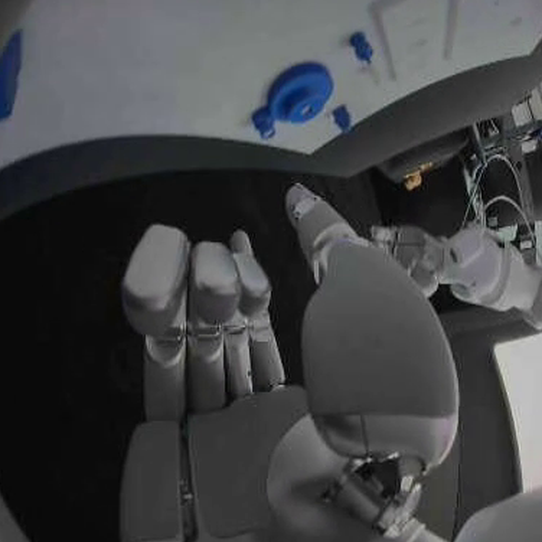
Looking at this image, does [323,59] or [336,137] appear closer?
[323,59]

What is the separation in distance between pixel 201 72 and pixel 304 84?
7.7 centimetres

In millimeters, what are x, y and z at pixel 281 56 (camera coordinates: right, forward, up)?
(5, 108, 123)

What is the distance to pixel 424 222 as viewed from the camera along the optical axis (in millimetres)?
1952

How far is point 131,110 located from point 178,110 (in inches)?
1.40

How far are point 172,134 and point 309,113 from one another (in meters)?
0.124

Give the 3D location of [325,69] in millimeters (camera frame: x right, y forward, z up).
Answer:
(41, 122, 130)

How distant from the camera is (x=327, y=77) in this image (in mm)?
124

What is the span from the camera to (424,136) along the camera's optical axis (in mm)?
375

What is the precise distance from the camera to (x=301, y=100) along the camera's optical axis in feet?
0.436

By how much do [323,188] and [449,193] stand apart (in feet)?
6.015

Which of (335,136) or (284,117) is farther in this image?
(335,136)

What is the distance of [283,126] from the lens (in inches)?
7.94

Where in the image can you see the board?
(163, 48)

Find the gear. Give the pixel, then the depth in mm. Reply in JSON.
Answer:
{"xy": [296, 92], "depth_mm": 132}

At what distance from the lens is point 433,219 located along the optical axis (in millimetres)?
1876

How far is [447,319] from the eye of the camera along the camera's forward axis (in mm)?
1910

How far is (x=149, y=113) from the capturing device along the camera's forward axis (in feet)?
0.359

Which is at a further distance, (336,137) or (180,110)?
(336,137)
